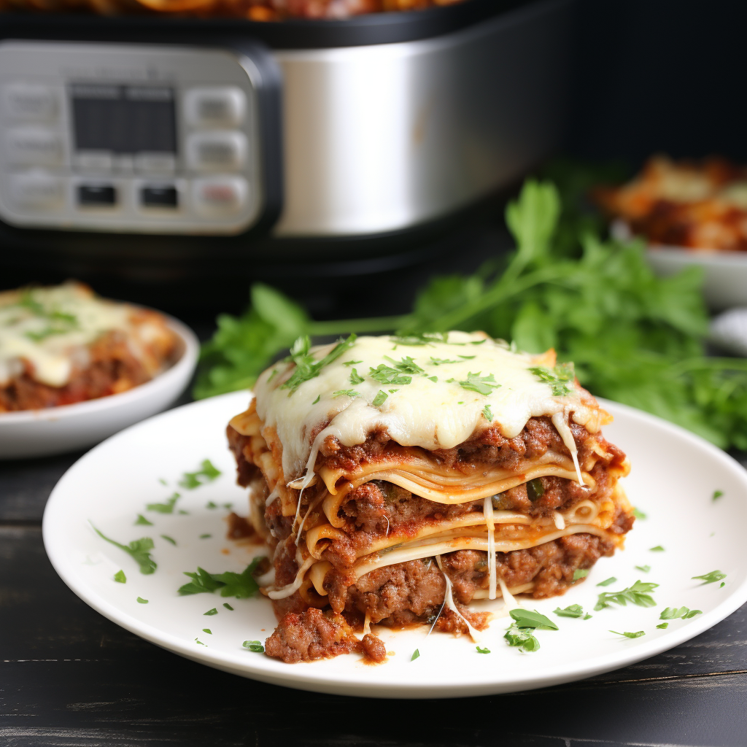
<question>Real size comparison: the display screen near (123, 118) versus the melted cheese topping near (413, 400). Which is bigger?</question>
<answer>the melted cheese topping</answer>
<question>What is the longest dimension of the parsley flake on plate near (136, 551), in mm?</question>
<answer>roughly 26 mm</answer>
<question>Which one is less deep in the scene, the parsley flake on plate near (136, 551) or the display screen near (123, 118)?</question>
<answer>the parsley flake on plate</answer>
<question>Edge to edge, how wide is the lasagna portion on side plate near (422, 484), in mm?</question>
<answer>roughly 115 mm</answer>
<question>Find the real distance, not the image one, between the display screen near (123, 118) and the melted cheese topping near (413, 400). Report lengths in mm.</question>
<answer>roughly 273 mm</answer>
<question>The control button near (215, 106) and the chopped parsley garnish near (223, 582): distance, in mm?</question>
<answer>roughly 260 mm</answer>
